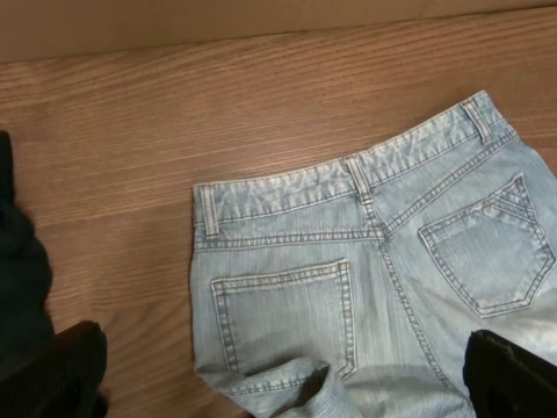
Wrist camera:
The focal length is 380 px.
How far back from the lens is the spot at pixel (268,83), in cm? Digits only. 40.2
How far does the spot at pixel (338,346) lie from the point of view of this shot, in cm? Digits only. 37.1
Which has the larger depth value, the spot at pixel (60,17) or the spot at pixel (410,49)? spot at pixel (410,49)
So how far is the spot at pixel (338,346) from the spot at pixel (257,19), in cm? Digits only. 33.5
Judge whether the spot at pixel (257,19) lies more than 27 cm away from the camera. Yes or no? Yes
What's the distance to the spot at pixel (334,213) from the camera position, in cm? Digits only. 39.0
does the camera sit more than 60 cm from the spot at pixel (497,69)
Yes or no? No
